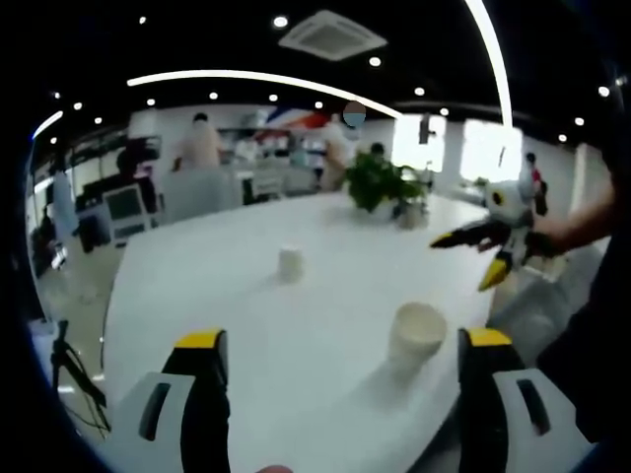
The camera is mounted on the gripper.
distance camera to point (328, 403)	0.22 metres
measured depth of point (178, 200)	0.86 metres
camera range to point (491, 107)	2.88 metres
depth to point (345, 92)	3.79 metres
